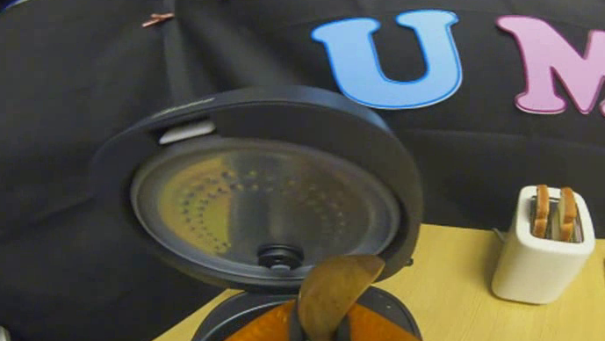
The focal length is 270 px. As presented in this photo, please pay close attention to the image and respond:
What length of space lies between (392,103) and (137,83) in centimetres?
84.6

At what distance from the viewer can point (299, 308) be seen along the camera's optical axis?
0.362 ft

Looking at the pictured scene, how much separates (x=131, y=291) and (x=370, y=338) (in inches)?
44.64

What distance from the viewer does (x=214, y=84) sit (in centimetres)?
73.2

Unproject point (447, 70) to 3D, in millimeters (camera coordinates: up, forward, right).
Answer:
(267, 476, 308)

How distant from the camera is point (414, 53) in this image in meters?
0.505

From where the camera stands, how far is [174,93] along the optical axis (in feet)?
2.482

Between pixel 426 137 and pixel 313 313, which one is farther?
pixel 426 137

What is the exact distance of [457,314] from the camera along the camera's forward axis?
308mm

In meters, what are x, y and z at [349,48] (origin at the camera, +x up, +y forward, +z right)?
(0.344, 0.574, 0.106)

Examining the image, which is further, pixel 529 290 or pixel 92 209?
pixel 92 209

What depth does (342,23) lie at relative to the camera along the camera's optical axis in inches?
21.29

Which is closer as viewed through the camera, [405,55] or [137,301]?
[405,55]

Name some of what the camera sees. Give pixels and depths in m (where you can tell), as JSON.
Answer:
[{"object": "wooden spoon", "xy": [333, 292], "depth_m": 0.114}, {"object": "toaster", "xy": [543, 257]}]

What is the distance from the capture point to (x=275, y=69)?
2.241 ft

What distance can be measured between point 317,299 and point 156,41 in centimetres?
99.2

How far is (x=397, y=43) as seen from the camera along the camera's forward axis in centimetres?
51.2

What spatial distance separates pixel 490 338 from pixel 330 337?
35.3 cm
